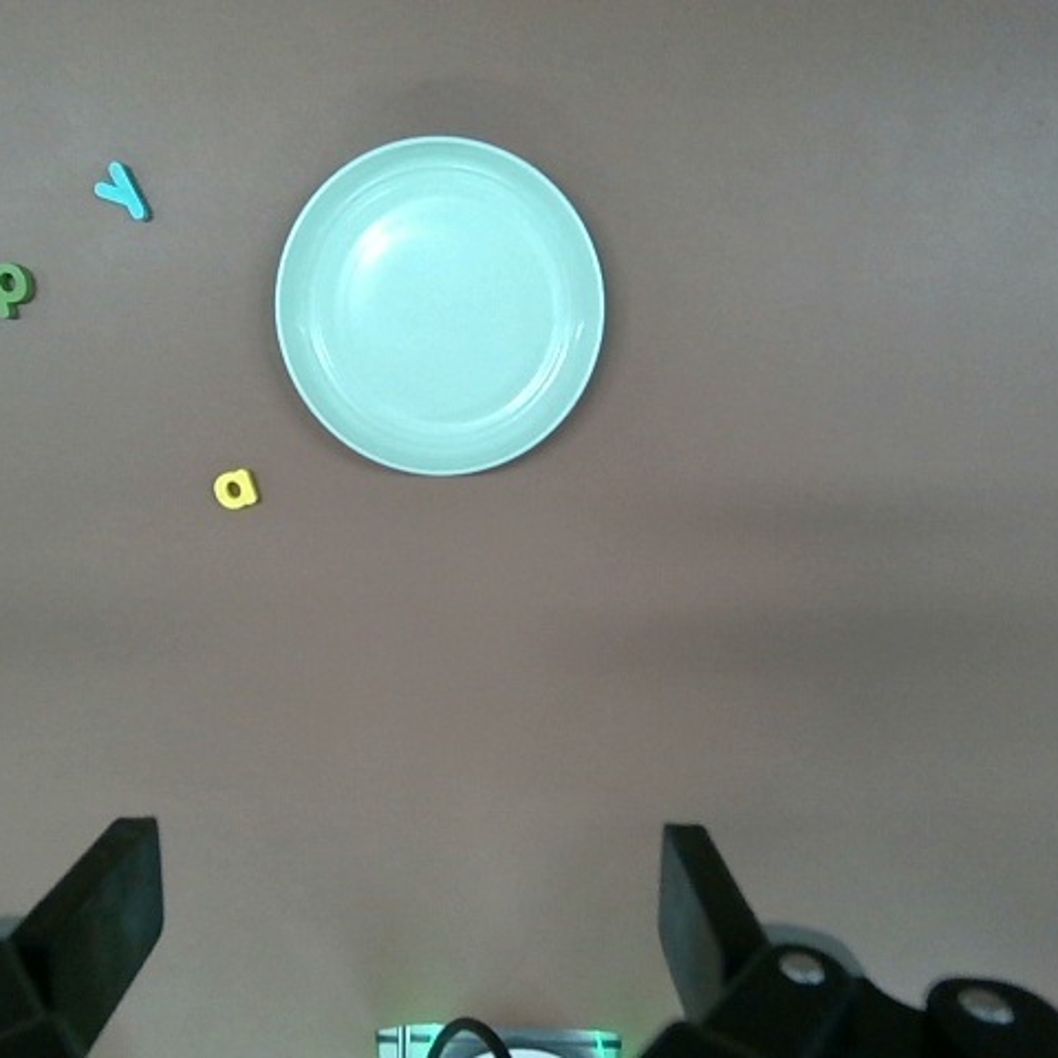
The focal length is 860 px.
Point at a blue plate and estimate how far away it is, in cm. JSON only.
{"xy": [437, 303], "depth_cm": 53.2}
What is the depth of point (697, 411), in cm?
55.1
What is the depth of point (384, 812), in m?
0.630
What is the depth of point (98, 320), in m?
0.544
